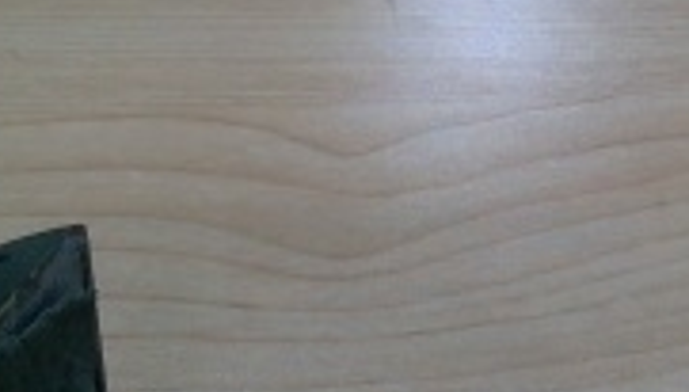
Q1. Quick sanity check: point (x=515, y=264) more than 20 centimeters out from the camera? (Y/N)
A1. N.

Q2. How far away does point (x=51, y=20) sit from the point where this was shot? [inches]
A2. 7.3

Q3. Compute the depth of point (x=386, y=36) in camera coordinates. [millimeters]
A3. 185

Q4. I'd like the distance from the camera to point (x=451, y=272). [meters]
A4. 0.142

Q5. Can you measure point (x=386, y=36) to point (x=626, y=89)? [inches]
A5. 2.1

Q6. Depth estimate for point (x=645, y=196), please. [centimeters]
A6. 15.5

